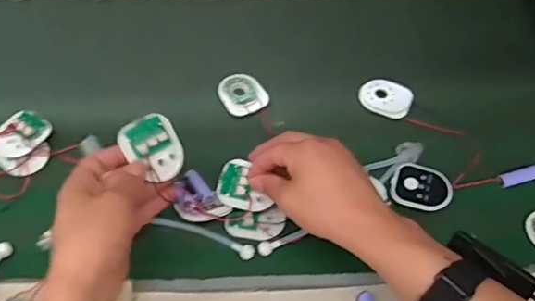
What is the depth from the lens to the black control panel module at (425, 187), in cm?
53.7
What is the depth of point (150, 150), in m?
0.460
